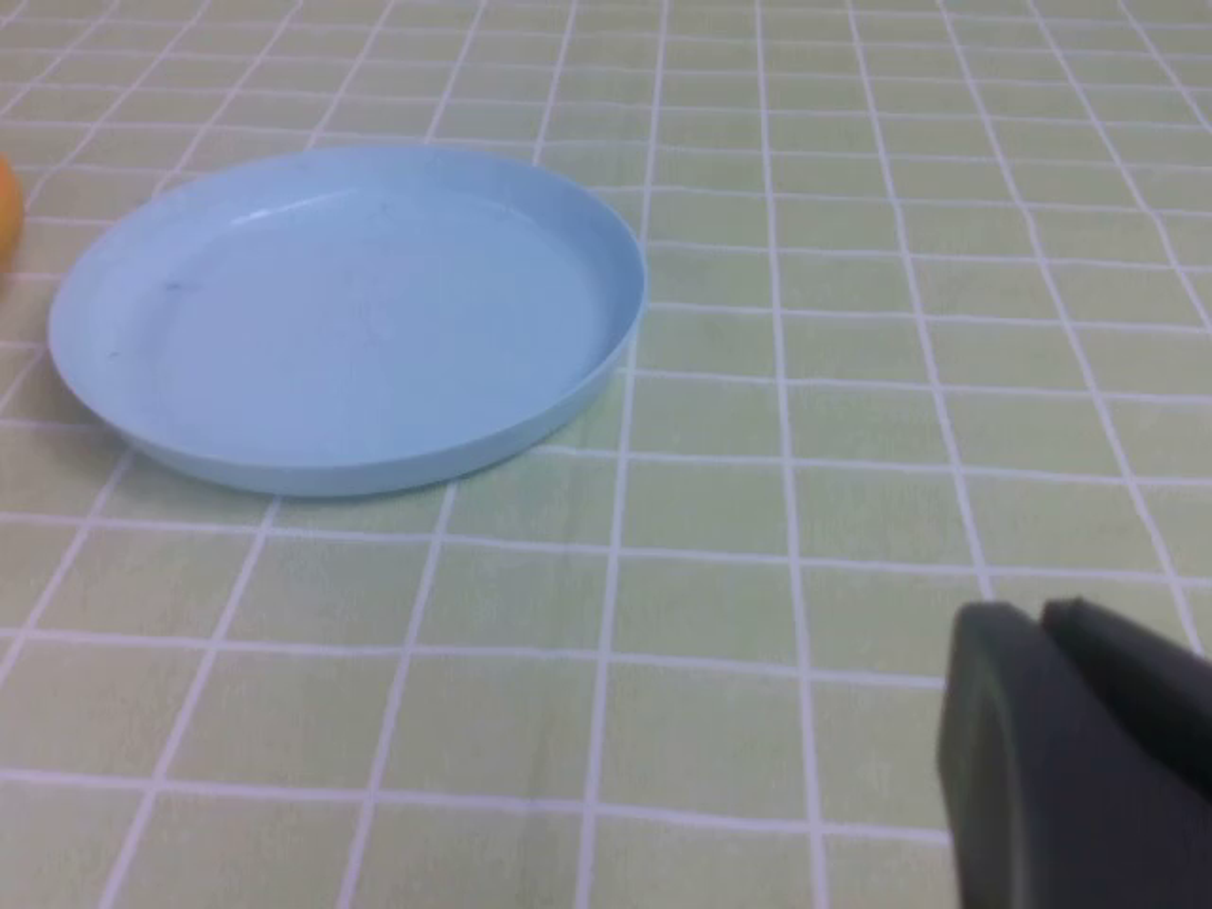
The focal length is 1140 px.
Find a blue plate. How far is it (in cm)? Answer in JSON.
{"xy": [351, 313], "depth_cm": 37.8}
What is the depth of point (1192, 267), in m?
0.413
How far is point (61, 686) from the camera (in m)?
0.271
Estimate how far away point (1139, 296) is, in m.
0.399
